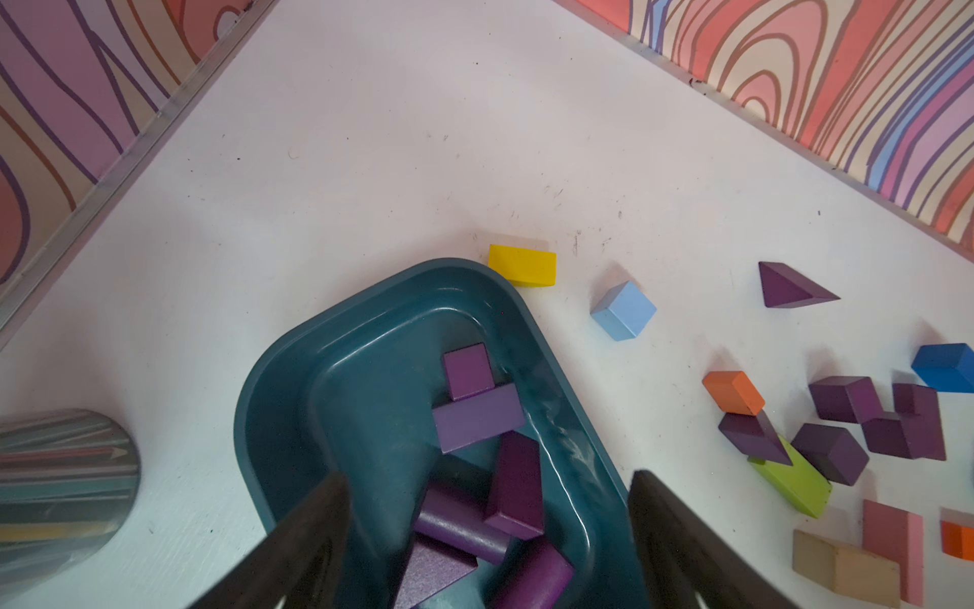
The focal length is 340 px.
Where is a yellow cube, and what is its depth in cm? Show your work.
Position in the image: (525, 267)
Edge pixels: (488, 263), (555, 272)
Size in pixels = √((555 − 488)² + (272 − 263)²) = 68 px
Actual size ≈ 5.3 cm
Depth = focal length × actual size ÷ size in pixels = 340 × 5.3 ÷ 68 = 26.5 cm
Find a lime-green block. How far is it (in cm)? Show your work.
Position in the image: (799, 483)
Edge pixels: (779, 492), (808, 462)
Size in pixels = √((808 − 779)² + (492 − 462)²) = 42 px
Actual size ≈ 3.3 cm
Depth = focal length × actual size ÷ size in pixels = 340 × 3.3 ÷ 42 = 26.7 cm
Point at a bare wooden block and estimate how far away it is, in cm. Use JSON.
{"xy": [847, 569], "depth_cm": 24.8}
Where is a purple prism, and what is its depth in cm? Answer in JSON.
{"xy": [515, 504], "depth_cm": 20.3}
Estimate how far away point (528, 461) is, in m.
0.233
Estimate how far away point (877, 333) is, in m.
0.332
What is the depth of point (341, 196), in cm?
26.2
